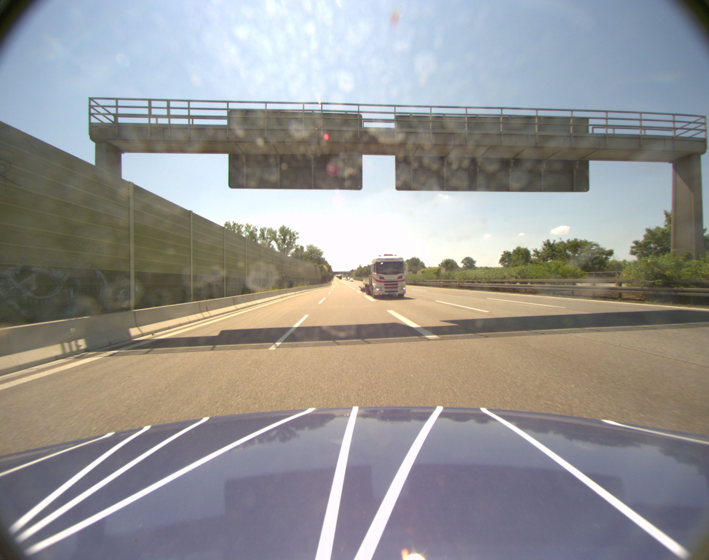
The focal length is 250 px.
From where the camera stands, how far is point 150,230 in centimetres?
1098

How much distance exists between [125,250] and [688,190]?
23852 mm

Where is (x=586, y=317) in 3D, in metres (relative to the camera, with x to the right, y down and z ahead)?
(8.55, 1.28, 9.24)

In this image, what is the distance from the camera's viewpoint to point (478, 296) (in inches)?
764

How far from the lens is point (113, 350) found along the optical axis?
22.3 ft

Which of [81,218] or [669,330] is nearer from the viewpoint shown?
[669,330]

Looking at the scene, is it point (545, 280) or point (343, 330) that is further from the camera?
point (545, 280)

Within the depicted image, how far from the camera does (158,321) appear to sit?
28.9 ft

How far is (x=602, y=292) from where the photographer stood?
13520 millimetres

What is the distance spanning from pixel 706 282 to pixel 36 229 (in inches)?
898

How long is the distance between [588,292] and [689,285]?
402cm

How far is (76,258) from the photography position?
7.89 metres

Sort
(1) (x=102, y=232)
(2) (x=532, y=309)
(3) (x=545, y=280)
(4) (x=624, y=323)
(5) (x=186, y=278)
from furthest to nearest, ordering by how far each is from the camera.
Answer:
(3) (x=545, y=280) → (5) (x=186, y=278) → (2) (x=532, y=309) → (1) (x=102, y=232) → (4) (x=624, y=323)

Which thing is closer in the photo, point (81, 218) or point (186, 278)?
point (81, 218)

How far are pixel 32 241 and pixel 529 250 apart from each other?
2367 inches

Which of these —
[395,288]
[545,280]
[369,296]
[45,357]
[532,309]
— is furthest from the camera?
[369,296]

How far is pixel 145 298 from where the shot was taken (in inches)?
418

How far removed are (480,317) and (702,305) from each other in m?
9.25

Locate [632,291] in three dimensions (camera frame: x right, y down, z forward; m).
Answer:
(13.48, 0.44, 12.13)

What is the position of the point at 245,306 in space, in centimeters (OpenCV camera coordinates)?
(-719, 158, 1624)

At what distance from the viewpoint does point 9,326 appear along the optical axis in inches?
249

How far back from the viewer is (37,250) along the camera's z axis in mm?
6883

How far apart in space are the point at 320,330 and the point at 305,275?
38109 millimetres
